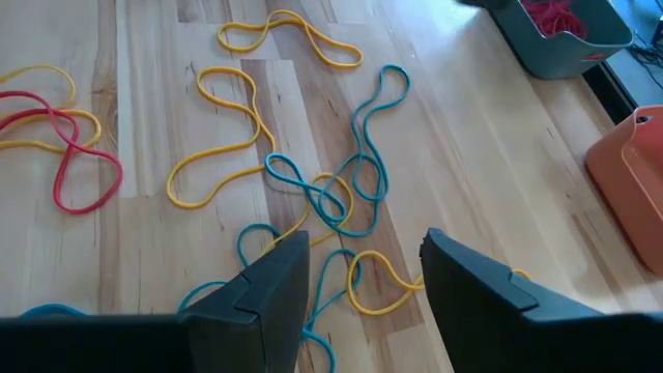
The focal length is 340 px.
In the wrist camera image, pointing straight at the teal basket located at [555, 57] requires the gripper to move up.
The orange basket located at [613, 151] lies to the gripper's right.
Seen from the wrist camera, the teal basket located at [555, 57] is offset from the fingertips by 22 centimetres to the right.
